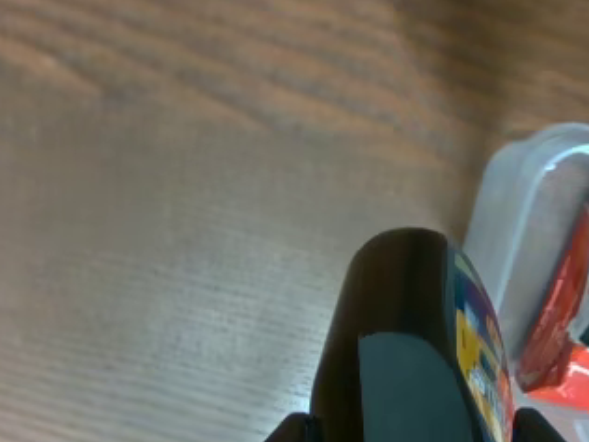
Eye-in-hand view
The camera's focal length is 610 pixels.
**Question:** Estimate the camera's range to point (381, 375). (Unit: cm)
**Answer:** The depth is 9.5 centimetres.

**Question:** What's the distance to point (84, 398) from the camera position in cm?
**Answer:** It's 31.1 centimetres away.

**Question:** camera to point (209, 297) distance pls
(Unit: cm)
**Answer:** Close to 29.3 centimetres.

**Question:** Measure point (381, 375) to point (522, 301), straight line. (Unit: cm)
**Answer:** I get 20.0 centimetres.

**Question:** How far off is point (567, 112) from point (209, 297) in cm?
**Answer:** About 18.4 centimetres.

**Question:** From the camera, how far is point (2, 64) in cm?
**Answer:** Maybe 28.5 centimetres.

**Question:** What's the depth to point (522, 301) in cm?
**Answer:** Maybe 27.2 centimetres.

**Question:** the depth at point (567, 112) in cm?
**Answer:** Depth: 25.4 centimetres.

